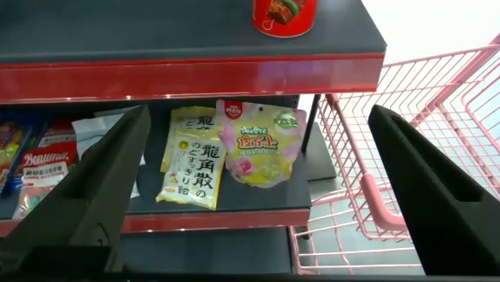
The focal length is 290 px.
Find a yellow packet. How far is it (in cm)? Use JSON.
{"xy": [193, 174], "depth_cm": 63.5}
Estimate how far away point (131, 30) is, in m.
0.303
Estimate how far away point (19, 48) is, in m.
0.288
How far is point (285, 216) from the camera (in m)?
0.617
